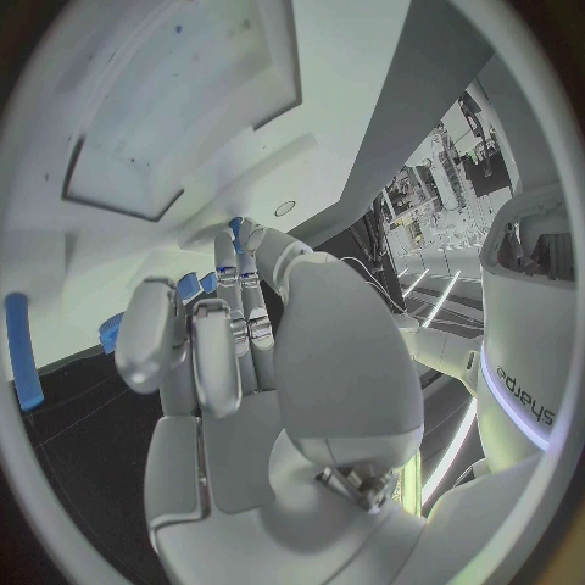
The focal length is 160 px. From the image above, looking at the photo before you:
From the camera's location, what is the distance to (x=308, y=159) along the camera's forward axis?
0.337 ft

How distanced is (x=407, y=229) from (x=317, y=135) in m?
3.735

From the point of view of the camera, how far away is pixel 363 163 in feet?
0.504

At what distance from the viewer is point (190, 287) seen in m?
0.153

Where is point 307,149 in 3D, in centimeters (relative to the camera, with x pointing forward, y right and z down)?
(9.3, 1.4, -7.5)

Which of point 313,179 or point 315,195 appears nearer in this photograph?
point 313,179

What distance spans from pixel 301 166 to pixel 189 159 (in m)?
0.088

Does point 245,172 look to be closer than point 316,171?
Yes

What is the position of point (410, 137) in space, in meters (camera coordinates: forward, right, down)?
(0.129, 0.147, -0.147)

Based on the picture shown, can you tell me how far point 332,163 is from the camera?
0.125 meters

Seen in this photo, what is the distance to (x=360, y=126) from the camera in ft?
0.295

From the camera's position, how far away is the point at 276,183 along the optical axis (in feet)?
0.356

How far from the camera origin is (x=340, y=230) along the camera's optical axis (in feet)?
1.859

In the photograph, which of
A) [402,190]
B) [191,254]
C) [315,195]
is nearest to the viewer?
[191,254]

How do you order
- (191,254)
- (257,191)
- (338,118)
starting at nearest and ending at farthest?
(338,118) < (257,191) < (191,254)

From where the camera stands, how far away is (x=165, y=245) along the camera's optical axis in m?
0.096

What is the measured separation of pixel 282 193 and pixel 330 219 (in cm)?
24.6

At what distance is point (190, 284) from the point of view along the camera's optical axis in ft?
0.501

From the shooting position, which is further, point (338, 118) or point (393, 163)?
point (393, 163)

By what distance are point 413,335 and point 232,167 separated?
0.541m

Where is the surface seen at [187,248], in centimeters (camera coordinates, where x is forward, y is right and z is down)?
(11.6, -8.0, -2.8)

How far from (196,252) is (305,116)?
0.396ft

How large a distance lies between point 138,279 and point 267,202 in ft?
0.403
